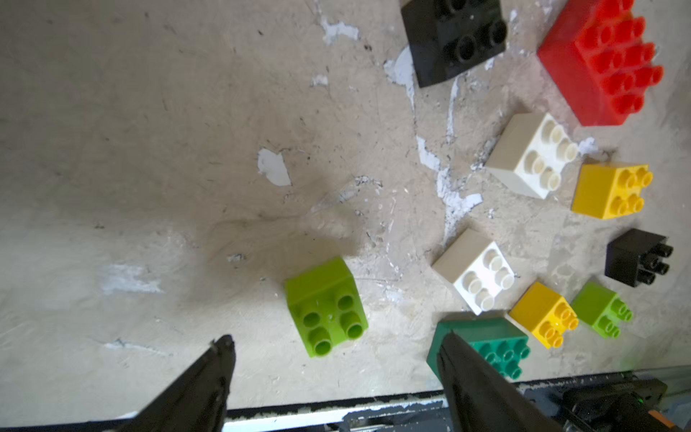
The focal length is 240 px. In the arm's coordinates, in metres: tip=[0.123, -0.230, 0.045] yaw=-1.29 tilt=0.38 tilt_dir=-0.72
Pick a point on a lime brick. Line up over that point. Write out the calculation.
Lime brick: pixel (324, 305)
Going straight down, the gripper lands at: (331, 322)
Gap right in the image ≈ -0.003 m
Gap up in the image ≈ 0.008 m
Image right, in the arm's axes = (cos(yaw), sin(yaw)) = (cos(-1.29), sin(-1.29)) = (0.277, -0.961)
Image up, in the arm's axes = (-sin(yaw), cos(yaw)) = (0.961, 0.277)
Move = gap right × image right + gap up × image up = -0.003 × (0.277, -0.961) + 0.008 × (0.961, 0.277) = (0.007, 0.005) m
New position = tip + move = (0.123, -0.230) + (0.007, 0.005) = (0.130, -0.225) m
Length of the move = √(0.007² + 0.005²) = 0.009 m
Lined up before moving (within 0.02 m)? 0.009 < 0.02, so yes
